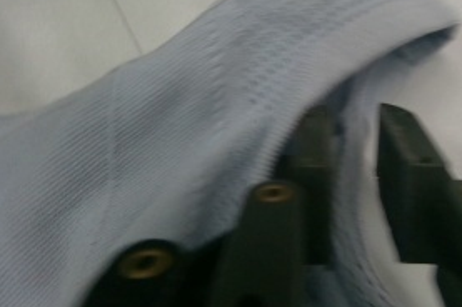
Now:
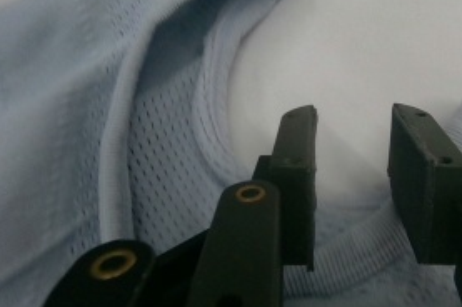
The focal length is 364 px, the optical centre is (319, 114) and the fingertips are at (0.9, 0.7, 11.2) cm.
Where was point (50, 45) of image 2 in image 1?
[176, 114]
